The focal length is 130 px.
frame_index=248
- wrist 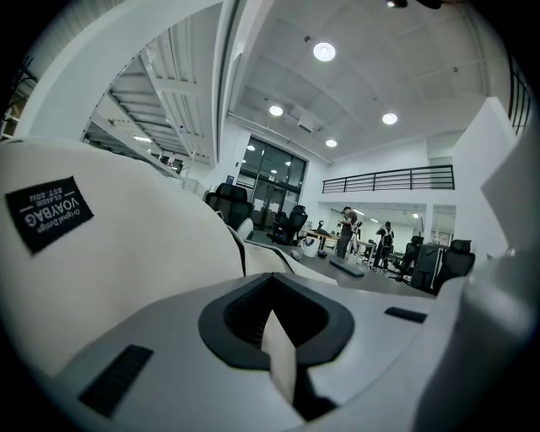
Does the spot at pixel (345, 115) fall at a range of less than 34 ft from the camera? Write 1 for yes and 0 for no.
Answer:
1
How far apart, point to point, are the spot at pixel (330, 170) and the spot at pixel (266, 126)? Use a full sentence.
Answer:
The direct distance between the spot at pixel (330, 170) and the spot at pixel (266, 126) works out to 14.4 ft.
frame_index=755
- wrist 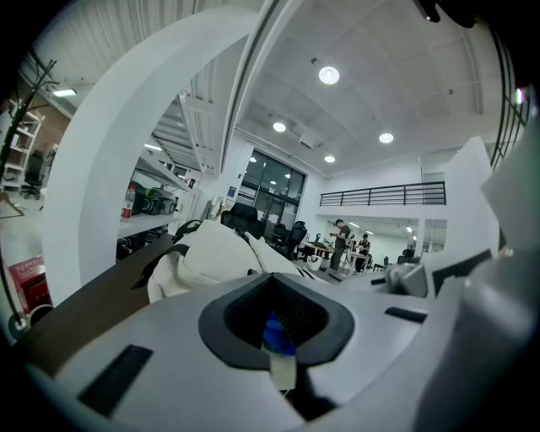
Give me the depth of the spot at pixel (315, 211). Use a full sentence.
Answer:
Along the camera's viewing axis, the spot at pixel (315, 211) is 24.1 ft out.
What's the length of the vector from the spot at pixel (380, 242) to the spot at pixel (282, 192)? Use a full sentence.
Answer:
In the real scene, the spot at pixel (380, 242) and the spot at pixel (282, 192) are separated by 20.0 ft, point to point.
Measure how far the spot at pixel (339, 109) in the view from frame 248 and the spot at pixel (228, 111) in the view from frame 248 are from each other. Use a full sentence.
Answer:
The spot at pixel (228, 111) in the view from frame 248 lies at a distance from the spot at pixel (339, 109) in the view from frame 248 of about 15.5 ft.
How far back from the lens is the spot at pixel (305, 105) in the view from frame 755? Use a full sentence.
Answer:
The spot at pixel (305, 105) in the view from frame 755 is at a depth of 13.7 ft.
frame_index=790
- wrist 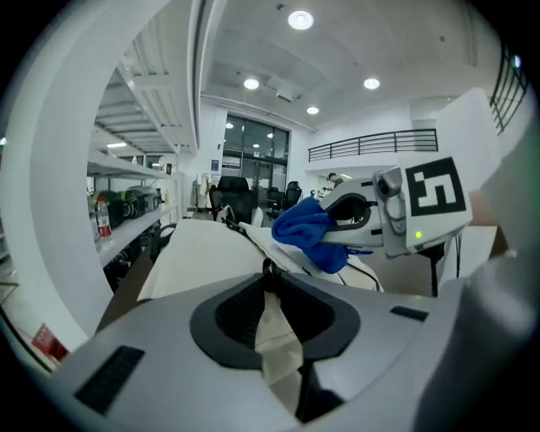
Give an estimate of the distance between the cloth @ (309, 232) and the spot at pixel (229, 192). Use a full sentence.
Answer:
In the real scene, the cloth @ (309, 232) and the spot at pixel (229, 192) are separated by 4.4 ft, point to point.
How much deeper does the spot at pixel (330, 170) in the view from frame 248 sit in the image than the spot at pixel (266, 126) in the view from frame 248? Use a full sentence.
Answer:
The difference in camera distance, the spot at pixel (330, 170) in the view from frame 248 minus the spot at pixel (266, 126) in the view from frame 248, is 4.8 ft.
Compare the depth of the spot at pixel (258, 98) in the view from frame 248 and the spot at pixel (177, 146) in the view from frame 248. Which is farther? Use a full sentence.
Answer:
Between the spot at pixel (258, 98) in the view from frame 248 and the spot at pixel (177, 146) in the view from frame 248, the one lying at greater depth is the spot at pixel (258, 98) in the view from frame 248.
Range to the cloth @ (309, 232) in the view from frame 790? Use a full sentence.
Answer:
The range from the camera to the cloth @ (309, 232) in the view from frame 790 is 0.5 ft.
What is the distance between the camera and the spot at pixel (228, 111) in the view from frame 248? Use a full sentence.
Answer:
The spot at pixel (228, 111) in the view from frame 248 has a depth from the camera of 15.0 ft.
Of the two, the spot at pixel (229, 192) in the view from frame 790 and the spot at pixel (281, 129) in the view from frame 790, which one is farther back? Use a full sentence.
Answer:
Of the spot at pixel (229, 192) in the view from frame 790 and the spot at pixel (281, 129) in the view from frame 790, the more distant from the viewpoint is the spot at pixel (281, 129) in the view from frame 790.
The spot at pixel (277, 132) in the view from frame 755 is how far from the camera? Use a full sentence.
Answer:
The range from the camera to the spot at pixel (277, 132) in the view from frame 755 is 19.4 ft.
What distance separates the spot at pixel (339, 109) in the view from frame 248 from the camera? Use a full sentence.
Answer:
The camera is separated from the spot at pixel (339, 109) in the view from frame 248 by 13.4 ft.
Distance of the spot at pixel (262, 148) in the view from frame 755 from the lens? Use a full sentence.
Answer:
The depth of the spot at pixel (262, 148) in the view from frame 755 is 19.9 ft.
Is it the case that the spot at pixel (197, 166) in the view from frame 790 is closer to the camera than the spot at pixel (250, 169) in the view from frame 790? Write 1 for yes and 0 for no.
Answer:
1
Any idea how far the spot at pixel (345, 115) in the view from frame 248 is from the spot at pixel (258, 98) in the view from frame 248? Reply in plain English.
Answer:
Straight-line distance, the spot at pixel (345, 115) in the view from frame 248 to the spot at pixel (258, 98) in the view from frame 248: 12.6 ft.
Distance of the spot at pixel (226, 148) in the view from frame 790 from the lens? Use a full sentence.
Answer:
From the lens, the spot at pixel (226, 148) in the view from frame 790 is about 17.4 ft away.
